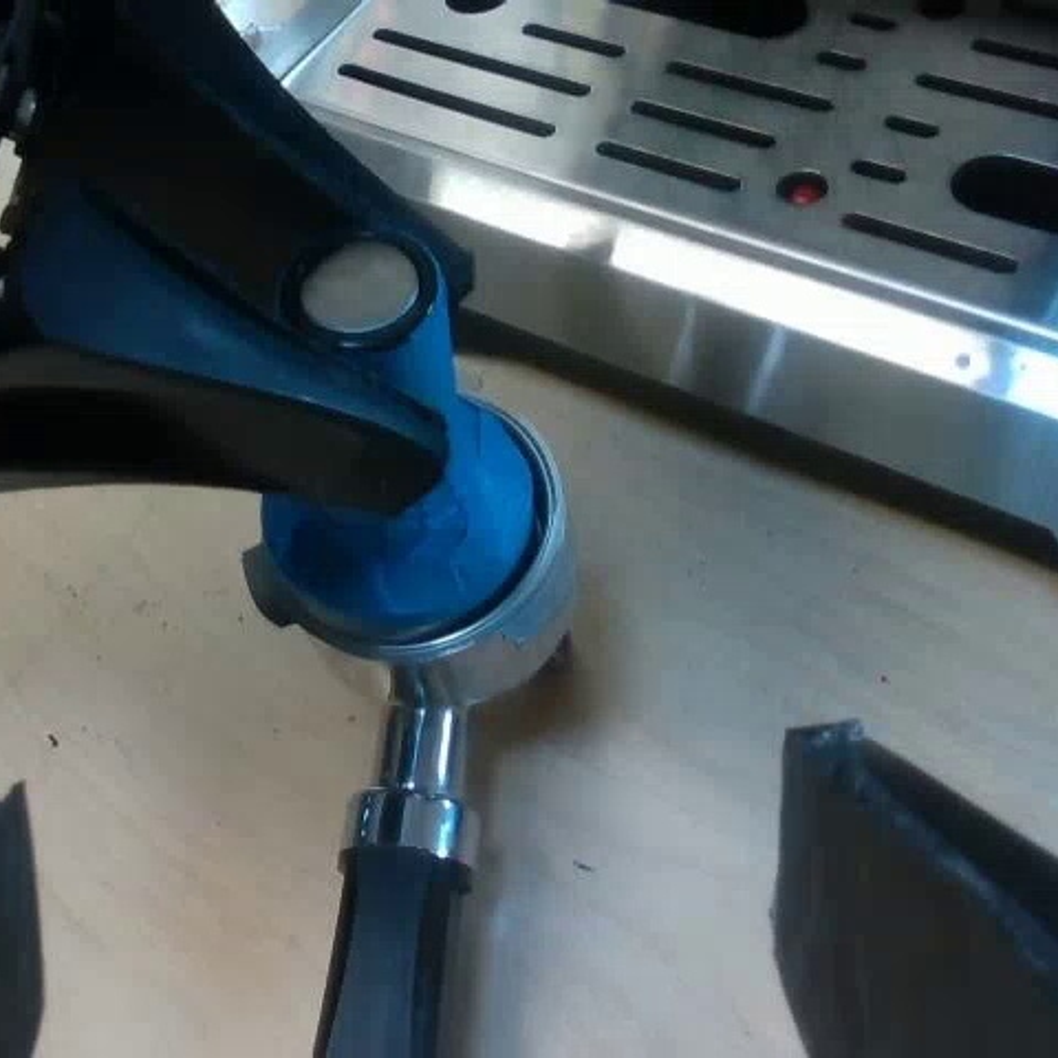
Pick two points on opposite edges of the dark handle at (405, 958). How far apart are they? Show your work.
True size: about 2.0 cm
Endpoints: (334, 948), (445, 964)
Apparent size = sqrt((445 - 334)^2 + (964 - 948)^2) = 112 px
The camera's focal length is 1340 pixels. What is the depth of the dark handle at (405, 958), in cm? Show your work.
Depth = focal length * true size / apparent size = 1340 * 2.0 / 112 = 23.9 cm
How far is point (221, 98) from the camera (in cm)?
19.3
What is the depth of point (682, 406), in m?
0.325
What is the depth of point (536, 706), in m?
0.301
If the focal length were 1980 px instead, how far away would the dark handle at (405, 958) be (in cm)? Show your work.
Depth = focal length * true size / apparent size = 1980 * 2.0 / 112 = 35.4 cm
